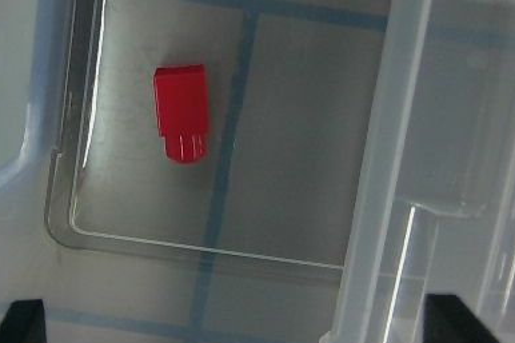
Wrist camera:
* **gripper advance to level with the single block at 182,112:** 21.4 cm.
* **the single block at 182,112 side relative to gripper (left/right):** Left.
